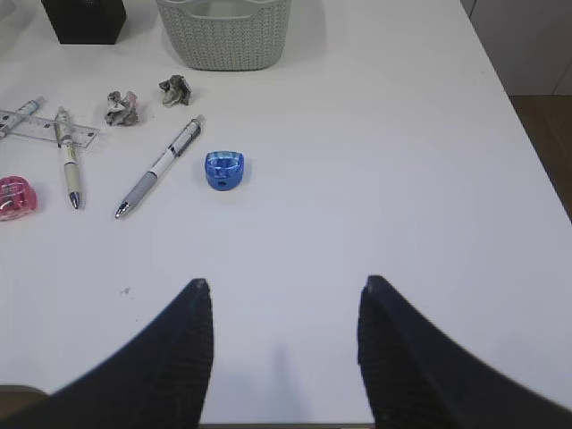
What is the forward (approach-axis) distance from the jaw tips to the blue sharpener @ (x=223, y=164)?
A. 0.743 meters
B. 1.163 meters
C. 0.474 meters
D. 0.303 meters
D
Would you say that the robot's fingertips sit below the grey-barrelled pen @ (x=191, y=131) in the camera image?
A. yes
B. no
A
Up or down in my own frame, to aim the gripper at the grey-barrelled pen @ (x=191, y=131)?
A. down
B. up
A
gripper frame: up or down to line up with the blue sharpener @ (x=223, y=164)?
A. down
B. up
A
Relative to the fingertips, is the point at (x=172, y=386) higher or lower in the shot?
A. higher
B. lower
B
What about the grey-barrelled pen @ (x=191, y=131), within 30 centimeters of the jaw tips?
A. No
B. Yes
A
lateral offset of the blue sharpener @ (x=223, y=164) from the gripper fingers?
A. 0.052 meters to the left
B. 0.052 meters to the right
A
